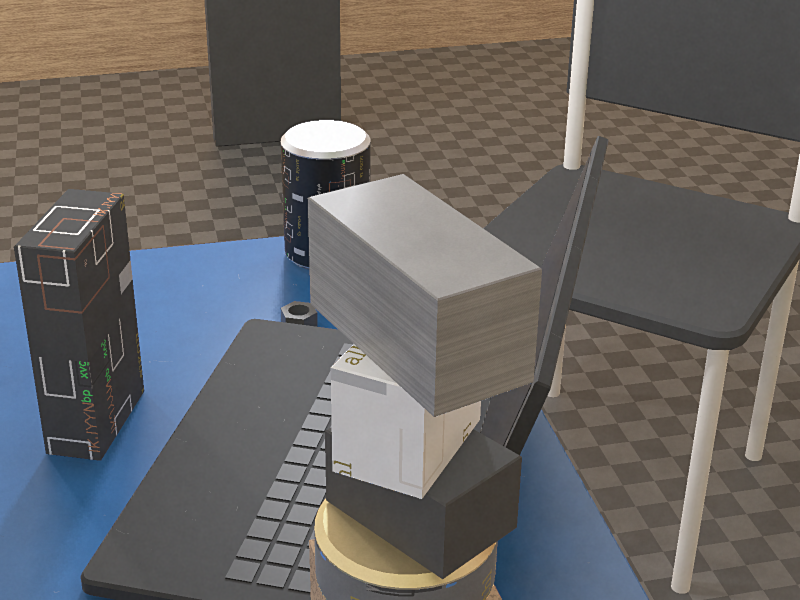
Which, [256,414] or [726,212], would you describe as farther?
[726,212]

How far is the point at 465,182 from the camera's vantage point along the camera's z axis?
3201mm

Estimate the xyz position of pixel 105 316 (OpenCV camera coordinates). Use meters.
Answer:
(-0.192, 0.011, 0.844)

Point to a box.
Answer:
(81, 321)

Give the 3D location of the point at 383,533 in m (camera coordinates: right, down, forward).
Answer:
(-0.007, 0.105, 0.581)

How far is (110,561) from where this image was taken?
29.93 inches

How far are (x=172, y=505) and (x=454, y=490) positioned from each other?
0.308 meters

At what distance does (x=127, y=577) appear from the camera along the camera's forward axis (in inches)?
29.47

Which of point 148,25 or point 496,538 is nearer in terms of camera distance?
point 496,538

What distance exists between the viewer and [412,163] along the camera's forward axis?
3.296m

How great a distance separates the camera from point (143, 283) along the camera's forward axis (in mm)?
1071

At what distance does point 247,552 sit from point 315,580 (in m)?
0.141

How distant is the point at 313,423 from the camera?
881mm

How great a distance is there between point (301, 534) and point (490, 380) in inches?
12.23

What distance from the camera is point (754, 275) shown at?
1.852 m

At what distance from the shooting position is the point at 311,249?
55.7 cm

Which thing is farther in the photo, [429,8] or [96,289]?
[429,8]

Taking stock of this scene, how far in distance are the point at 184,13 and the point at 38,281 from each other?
3.143 meters
